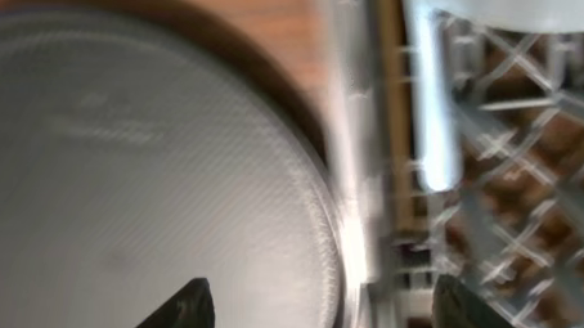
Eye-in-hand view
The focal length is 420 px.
Please tell me the depth of the spot at x=557, y=17 as seen from the camera. [cm] Answer in a sentence. The spot at x=557, y=17 appears at a camera distance of 12.1 cm.
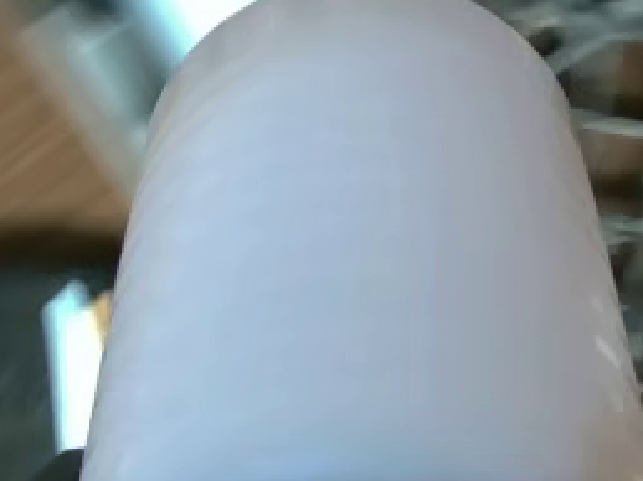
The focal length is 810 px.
Please tell me the depth of the spot at x=40, y=459 as seen from the camera. [cm] Answer in a sentence. The spot at x=40, y=459 appears at a camera distance of 40.0 cm.
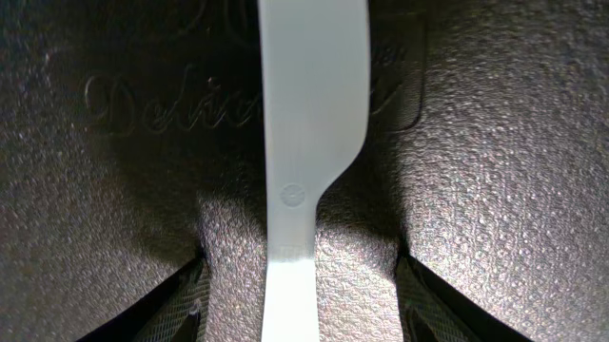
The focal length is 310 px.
Please tell me the depth of the spot at x=118, y=239 as seen from the camera. [cm] Answer in a sentence. The spot at x=118, y=239 appears at a camera distance of 9.3 cm.
